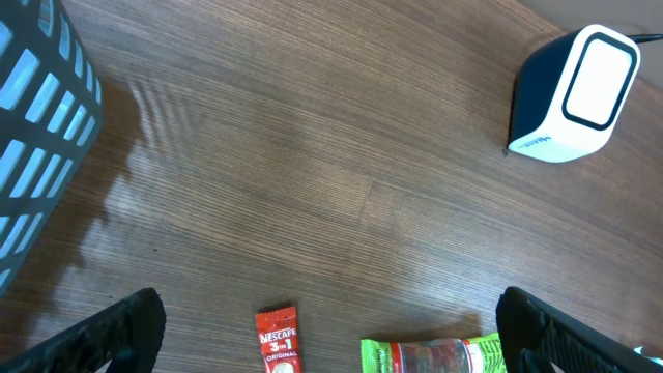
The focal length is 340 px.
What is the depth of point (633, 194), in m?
0.443
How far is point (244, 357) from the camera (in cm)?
27.9
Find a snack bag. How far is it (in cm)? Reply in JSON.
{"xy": [450, 355], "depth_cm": 32.1}
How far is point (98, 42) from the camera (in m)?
0.272
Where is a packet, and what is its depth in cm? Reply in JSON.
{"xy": [277, 322], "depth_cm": 28.5}
